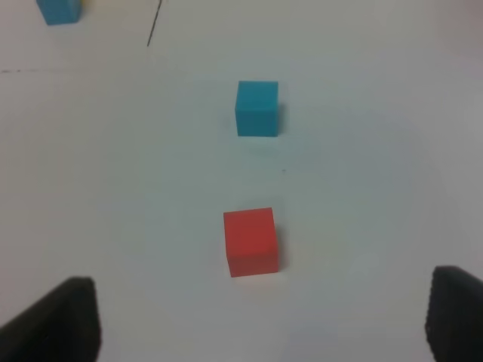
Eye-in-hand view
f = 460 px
Distance, please: fingertips to the red block at (x=251, y=241).
A. 23.7 cm
B. 39.9 cm
C. 67.4 cm
D. 14.0 cm

A

What's the camera's distance to the blue block at (x=256, y=109)?
A. 115.9 cm
B. 44.3 cm
C. 27.3 cm
D. 71.6 cm

B

By how much, and which way, is the blue block at (x=256, y=109) off to the side of the gripper?
A. right 2.0 cm
B. left 2.0 cm

A

